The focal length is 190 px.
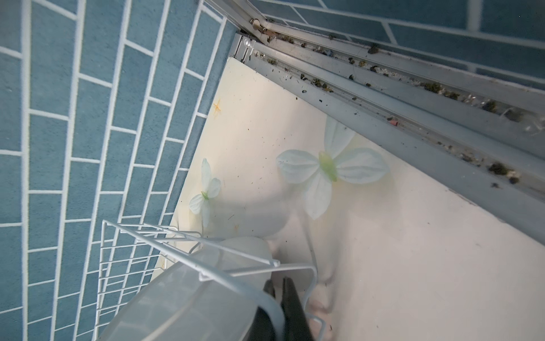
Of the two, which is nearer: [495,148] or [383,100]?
[495,148]

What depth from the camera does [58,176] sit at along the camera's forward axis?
30.9cm

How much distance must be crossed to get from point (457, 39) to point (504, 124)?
0.225 feet

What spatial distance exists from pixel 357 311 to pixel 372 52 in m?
0.241

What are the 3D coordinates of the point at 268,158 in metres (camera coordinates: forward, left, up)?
(0.242, 0.011, 0.024)

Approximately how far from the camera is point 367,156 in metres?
0.162

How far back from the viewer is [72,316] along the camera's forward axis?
1.567 feet

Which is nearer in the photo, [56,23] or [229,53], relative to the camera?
[56,23]

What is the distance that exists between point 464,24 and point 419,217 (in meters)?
0.116

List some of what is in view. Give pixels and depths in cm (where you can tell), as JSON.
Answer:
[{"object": "rearmost plate", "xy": [189, 301]}, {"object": "metal rail", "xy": [413, 118], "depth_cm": 15.8}]

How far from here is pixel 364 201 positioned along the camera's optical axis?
0.527 feet

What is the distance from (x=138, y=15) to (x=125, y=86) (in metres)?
0.094

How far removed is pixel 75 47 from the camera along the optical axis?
0.814ft

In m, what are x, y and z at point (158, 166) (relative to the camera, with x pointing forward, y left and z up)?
(0.396, 0.245, 0.023)

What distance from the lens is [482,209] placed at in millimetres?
115

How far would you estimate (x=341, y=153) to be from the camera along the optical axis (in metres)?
0.177

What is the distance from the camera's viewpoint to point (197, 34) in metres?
0.315

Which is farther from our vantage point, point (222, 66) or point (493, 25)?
point (222, 66)
